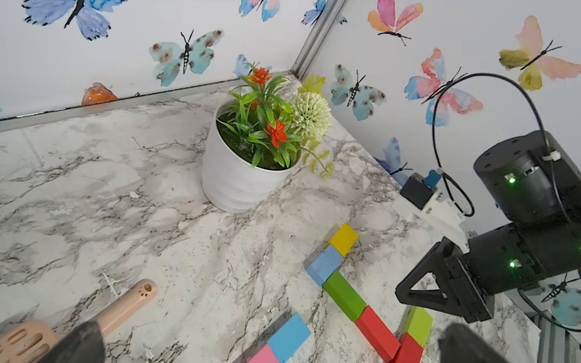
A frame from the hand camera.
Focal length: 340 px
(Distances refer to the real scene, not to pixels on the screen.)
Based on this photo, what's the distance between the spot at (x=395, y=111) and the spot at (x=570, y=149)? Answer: Roughly 320 mm in a straight line.
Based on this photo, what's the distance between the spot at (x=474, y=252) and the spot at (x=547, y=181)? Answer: Roughly 98 mm in a straight line.
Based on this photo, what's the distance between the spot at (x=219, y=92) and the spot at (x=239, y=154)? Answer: Roughly 293 mm in a straight line.
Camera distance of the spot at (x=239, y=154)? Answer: Its depth is about 441 mm.
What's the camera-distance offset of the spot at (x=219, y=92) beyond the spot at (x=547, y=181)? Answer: By about 375 mm.
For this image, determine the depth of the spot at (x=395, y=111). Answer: About 818 mm.
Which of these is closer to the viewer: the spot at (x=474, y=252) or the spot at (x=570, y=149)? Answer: The closer one is the spot at (x=474, y=252).
